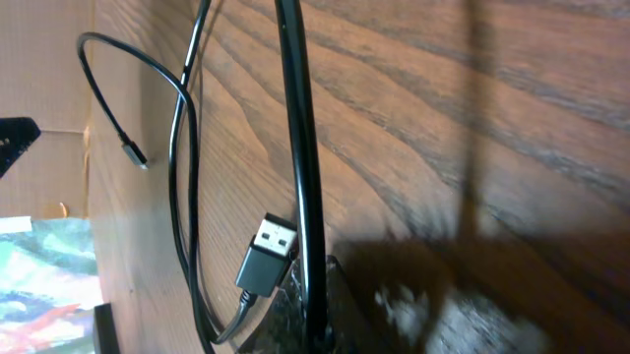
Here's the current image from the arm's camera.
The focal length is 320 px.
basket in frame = nope
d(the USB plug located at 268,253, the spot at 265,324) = 0.05 meters
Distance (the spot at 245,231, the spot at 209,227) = 0.04 meters
